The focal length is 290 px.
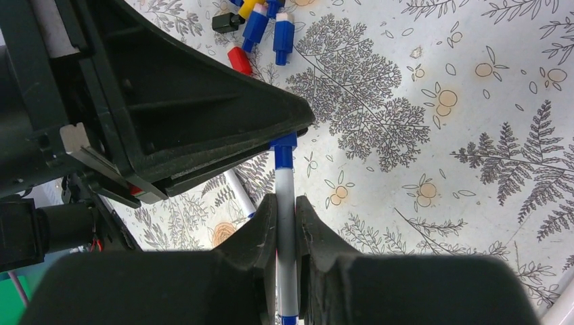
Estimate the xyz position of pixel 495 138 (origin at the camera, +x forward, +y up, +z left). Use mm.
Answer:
(172, 16, -122)

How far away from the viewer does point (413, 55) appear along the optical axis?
0.636ft

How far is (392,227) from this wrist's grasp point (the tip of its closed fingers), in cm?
9.6

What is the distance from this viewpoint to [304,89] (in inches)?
9.41

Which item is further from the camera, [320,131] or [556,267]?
[320,131]

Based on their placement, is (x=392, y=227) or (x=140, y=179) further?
(x=392, y=227)

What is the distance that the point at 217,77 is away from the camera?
13.4 cm

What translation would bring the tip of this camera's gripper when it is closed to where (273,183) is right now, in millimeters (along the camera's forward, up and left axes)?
(110, 3, 13)

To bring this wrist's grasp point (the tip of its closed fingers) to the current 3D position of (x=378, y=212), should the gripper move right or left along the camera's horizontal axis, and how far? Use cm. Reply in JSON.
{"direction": "right", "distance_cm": 6.4}

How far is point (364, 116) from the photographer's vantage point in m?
0.213

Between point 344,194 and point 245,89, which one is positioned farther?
point 344,194

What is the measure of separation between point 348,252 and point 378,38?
0.175 metres

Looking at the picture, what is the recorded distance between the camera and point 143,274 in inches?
1.30

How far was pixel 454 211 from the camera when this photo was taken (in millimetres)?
185

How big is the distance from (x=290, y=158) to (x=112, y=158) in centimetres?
7.4

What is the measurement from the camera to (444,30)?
18.4 cm

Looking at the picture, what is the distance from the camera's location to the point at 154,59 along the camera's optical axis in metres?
0.128

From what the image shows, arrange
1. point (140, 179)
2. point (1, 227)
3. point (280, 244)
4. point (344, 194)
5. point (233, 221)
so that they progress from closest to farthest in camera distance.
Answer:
point (140, 179) < point (280, 244) < point (344, 194) < point (233, 221) < point (1, 227)

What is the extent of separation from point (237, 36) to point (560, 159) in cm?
25.7

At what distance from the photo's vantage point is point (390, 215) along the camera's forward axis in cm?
20.6

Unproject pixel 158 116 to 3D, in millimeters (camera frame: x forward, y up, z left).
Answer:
(117, 20, 53)

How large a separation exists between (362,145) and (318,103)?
49 mm

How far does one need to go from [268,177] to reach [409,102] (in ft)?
0.428

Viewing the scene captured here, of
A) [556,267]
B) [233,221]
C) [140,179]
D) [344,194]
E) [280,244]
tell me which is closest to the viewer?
[140,179]

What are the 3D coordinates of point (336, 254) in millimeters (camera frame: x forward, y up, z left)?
(78, -24, -12)

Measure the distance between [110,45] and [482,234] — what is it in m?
0.220

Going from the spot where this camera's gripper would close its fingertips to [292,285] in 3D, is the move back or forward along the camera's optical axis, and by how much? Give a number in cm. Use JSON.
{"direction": "back", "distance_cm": 2.4}
